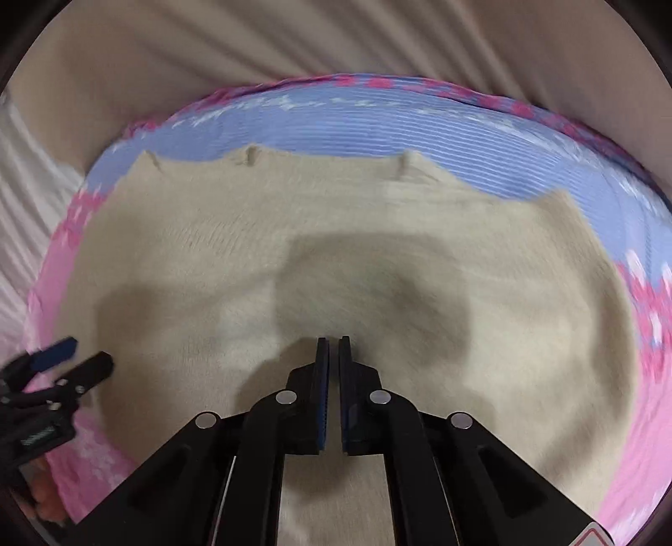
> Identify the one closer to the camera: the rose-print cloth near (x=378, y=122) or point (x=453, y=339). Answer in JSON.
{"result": "point (x=453, y=339)"}
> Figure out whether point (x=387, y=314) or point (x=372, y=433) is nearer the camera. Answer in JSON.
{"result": "point (x=372, y=433)"}
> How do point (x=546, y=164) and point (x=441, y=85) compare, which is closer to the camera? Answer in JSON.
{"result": "point (x=546, y=164)"}
